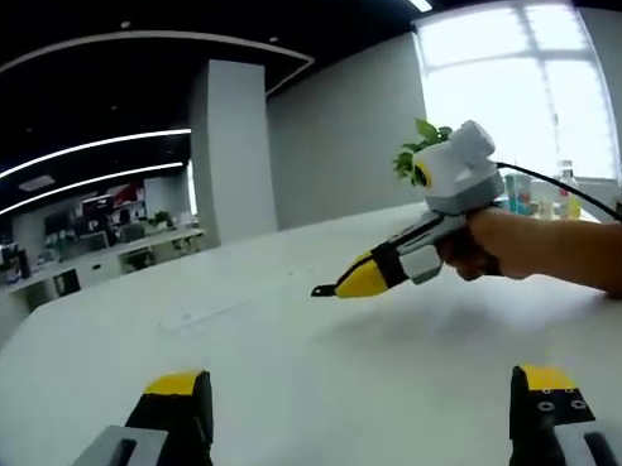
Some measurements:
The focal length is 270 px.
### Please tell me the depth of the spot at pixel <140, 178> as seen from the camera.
It's 200.0 in away.

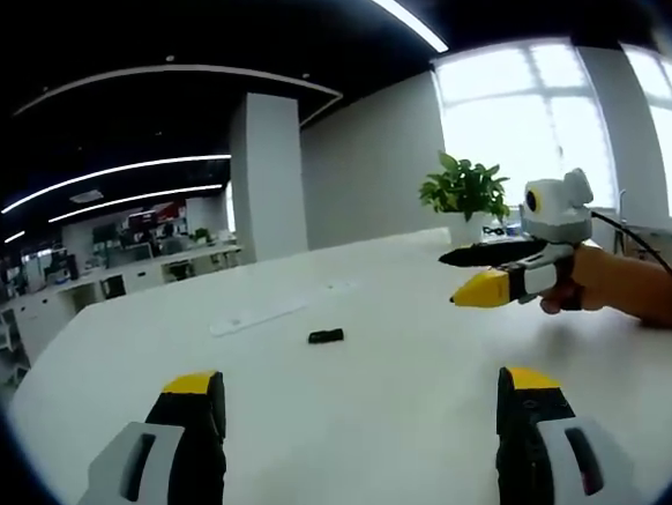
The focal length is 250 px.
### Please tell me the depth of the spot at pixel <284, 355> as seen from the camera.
It's 9.6 in away.

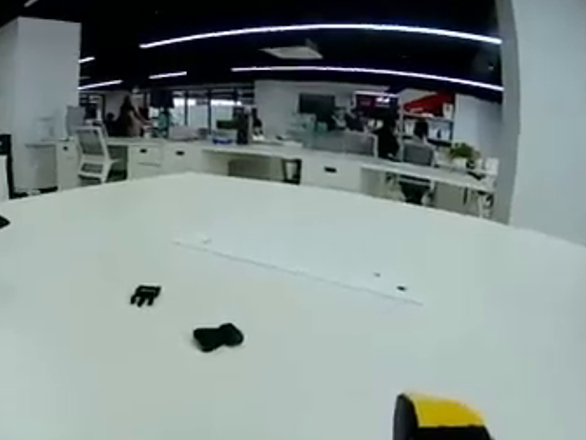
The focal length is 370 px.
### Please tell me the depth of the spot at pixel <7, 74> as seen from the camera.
It's 136.4 in away.

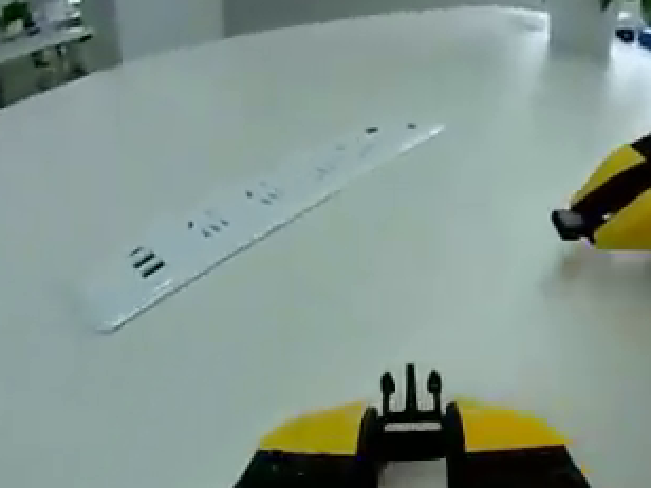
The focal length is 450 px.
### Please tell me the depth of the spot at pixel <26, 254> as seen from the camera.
It's 8.9 in away.

